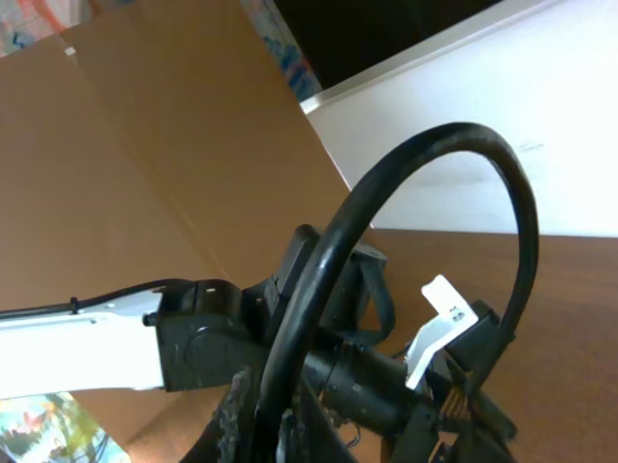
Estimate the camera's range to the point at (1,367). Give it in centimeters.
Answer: 25.3
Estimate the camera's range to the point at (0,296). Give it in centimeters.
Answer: 73.5
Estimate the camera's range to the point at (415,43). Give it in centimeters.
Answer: 82.8
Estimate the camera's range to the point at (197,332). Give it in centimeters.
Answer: 27.7
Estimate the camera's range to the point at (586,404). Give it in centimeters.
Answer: 47.7
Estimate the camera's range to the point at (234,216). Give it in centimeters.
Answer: 97.3
